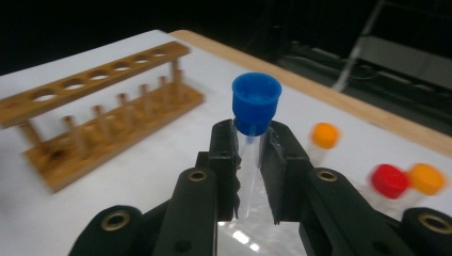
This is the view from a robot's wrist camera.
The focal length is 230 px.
- With image x growing to the right, if the target is the orange cap at (325,134) and the gripper is at the blue-capped tube, is the error (target x minus gripper x) negative or positive?
- Positive.
- If the photo is flipped horizontally, on which side of the orange cap at (325,134) would the blue-capped tube appear: right or left?
- Right.
- If objects in the photo were listed from top to bottom, which of the orange cap at (325,134) or the blue-capped tube would come later?
- The orange cap.
- Someone says the orange cap at (325,134) is nearer to the camera than the blue-capped tube. Are they right?
- No.
